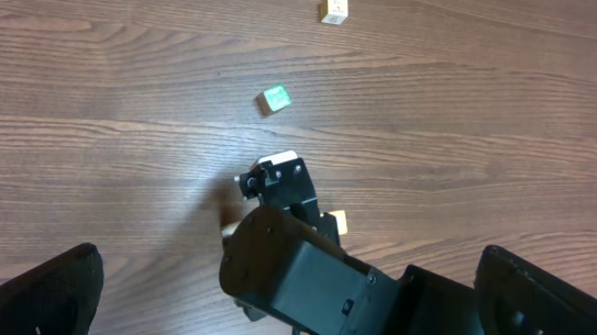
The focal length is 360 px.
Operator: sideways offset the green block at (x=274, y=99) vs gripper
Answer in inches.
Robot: Left by 0.5 in
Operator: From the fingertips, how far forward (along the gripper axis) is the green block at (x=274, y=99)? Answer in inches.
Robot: 14.4 in
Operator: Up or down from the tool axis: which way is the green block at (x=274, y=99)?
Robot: Down
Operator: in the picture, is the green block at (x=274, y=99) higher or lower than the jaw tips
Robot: Higher
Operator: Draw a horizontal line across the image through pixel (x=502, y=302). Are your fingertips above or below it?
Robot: Above
